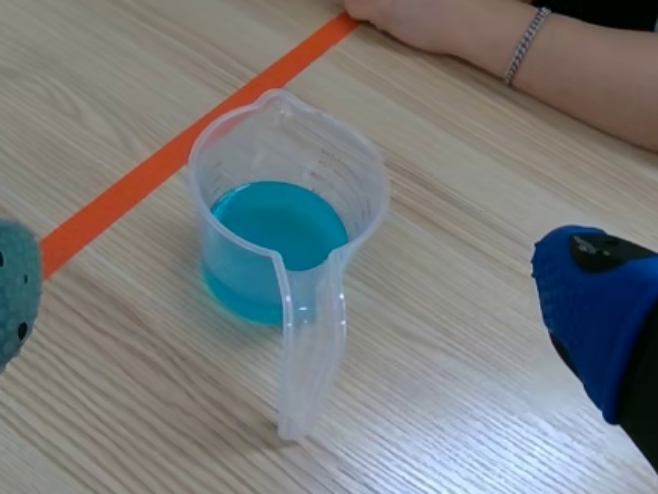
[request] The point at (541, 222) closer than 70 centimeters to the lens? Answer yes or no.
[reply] Yes.
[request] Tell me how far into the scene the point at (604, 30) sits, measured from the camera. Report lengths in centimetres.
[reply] 46.8 centimeters.
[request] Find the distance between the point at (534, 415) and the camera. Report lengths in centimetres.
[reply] 33.2 centimeters.
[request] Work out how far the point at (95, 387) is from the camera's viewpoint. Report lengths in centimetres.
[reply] 29.5 centimeters.
